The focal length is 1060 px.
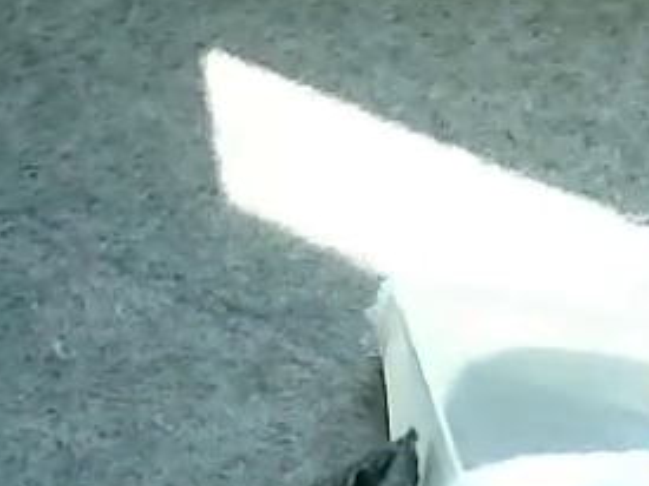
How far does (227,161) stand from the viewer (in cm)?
35.5

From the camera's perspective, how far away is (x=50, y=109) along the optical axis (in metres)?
0.365

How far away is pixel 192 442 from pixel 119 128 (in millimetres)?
111

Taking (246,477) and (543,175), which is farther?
(543,175)

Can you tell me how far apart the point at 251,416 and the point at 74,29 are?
0.153 m

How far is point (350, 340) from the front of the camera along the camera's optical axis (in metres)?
0.325

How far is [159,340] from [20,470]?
5.3cm

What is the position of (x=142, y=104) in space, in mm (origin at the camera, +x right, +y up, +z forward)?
(-59, 45, 366)

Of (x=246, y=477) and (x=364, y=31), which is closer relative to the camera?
(x=246, y=477)

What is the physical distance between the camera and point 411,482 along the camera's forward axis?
0.129 m

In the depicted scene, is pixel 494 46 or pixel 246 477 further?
pixel 494 46

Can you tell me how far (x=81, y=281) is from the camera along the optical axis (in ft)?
1.103

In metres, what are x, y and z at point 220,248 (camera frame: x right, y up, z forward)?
(-0.032, -0.002, 0.341)

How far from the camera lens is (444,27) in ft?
1.246

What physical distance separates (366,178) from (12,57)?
12.5cm

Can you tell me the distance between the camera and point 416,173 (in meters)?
0.352

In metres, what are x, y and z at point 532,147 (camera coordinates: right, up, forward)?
(0.070, 0.032, 0.356)

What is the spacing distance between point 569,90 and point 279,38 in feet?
0.334

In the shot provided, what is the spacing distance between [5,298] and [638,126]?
0.212 m

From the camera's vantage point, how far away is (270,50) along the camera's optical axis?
376 mm

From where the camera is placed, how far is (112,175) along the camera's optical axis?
1.160 ft
